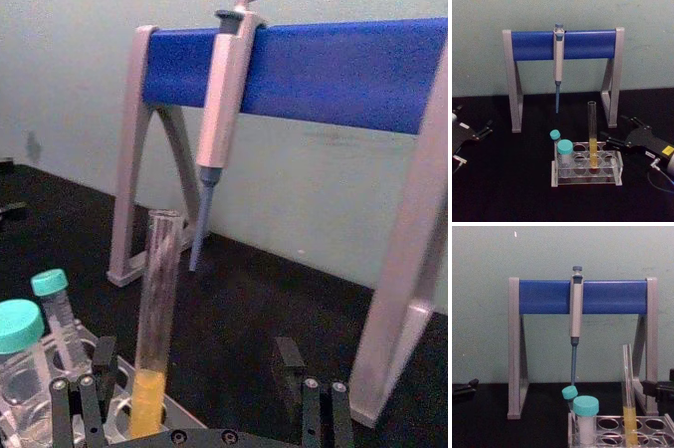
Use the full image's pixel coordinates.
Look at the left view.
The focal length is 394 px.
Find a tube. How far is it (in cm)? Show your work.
Pixel: (159, 305)
Endpoints: (139, 322), (171, 326)
Size in pixels = √((171 − 139)² + (326 − 322)²) = 32 px
Actual size ≈ 1.8 cm
Depth = focal length × actual size / size in pixels = 394 × 1.8 / 32 = 22.2 cm
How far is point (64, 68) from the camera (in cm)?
66.7
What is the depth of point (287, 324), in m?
0.386
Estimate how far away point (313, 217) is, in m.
0.452
